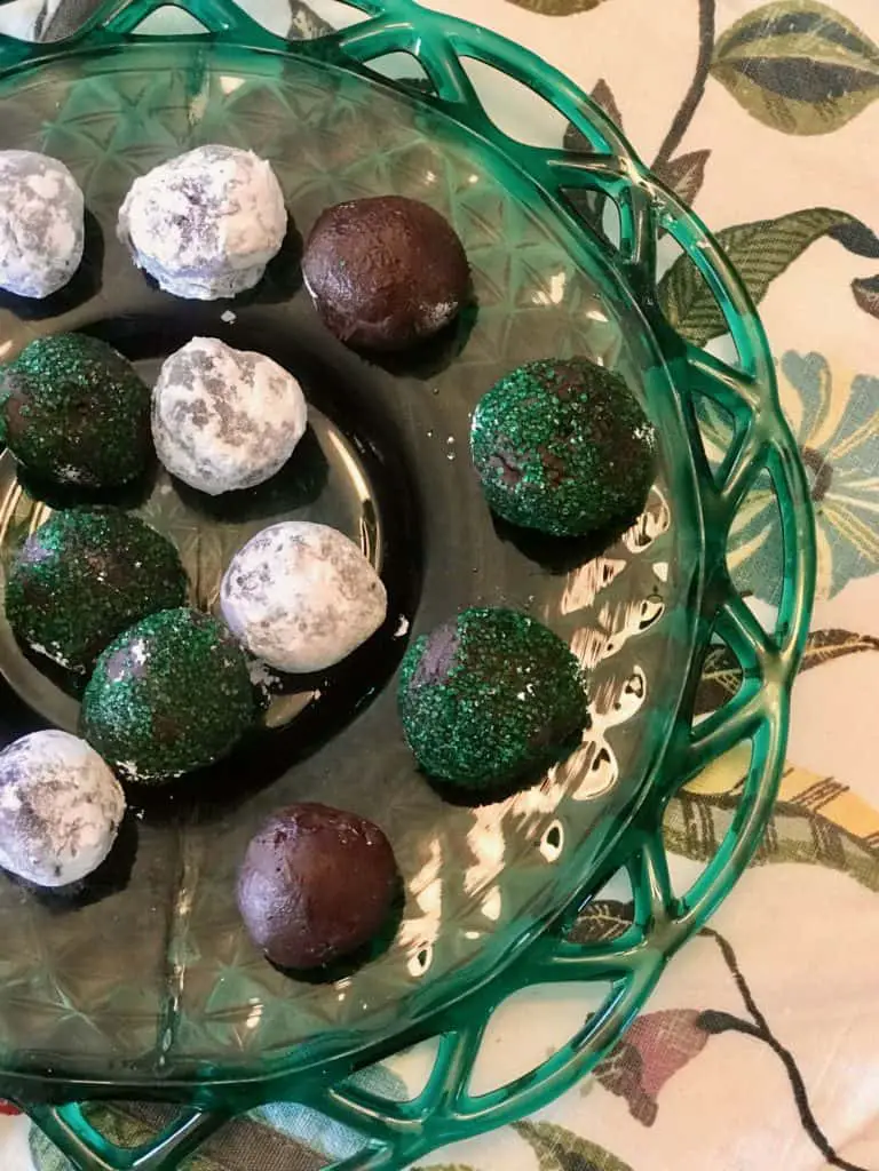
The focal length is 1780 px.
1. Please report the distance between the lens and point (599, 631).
31.3 cm.
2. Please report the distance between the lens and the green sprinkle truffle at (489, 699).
29.1 cm.
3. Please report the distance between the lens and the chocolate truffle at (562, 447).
29.7 cm.
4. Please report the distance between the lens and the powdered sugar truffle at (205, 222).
30.9 cm.
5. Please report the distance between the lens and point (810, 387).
34.1 cm.
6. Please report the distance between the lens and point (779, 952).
31.9 cm.
